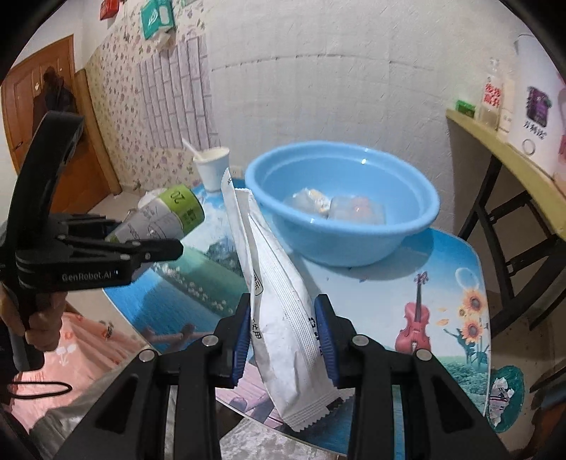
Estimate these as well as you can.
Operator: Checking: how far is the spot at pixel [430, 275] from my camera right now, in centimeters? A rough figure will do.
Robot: 25 centimeters.
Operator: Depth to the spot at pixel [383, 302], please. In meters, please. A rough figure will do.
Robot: 0.22 meters.
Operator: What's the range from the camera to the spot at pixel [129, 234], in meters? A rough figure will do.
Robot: 0.14 meters.
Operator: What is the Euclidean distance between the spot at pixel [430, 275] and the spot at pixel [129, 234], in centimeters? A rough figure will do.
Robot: 35 centimeters.
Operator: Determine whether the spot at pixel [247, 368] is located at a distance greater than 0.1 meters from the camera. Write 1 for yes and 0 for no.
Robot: 1
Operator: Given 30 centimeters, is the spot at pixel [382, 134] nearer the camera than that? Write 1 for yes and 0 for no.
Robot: 0
